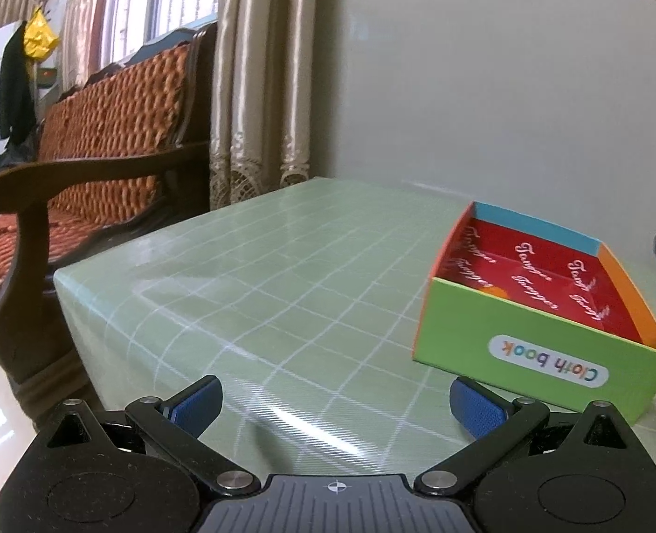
From the lens, pixel x=196, y=450 is about 6.7 cm away.
Along the camera's viewing axis, pixel x=314, y=16 is 59.0 cm out.
Of pixel x=565, y=234 and pixel x=194, y=227, the one in front from the camera's view is pixel x=565, y=234.
